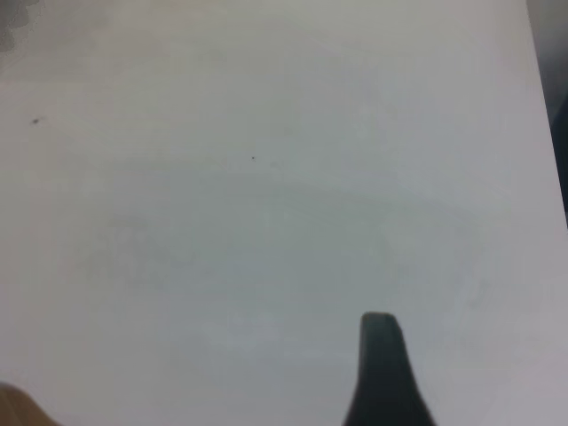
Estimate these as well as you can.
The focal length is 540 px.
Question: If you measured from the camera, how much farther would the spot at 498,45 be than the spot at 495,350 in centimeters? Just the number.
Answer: 18.9

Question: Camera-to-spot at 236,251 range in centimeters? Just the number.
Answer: 47.5

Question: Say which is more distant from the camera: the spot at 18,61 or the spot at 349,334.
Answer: spot at 18,61

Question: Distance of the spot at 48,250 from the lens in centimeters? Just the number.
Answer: 46.3

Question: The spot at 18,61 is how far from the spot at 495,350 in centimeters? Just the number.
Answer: 54.0

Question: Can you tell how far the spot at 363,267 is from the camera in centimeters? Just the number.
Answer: 47.5

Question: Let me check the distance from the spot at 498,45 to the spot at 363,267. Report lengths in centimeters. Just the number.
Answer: 34.3

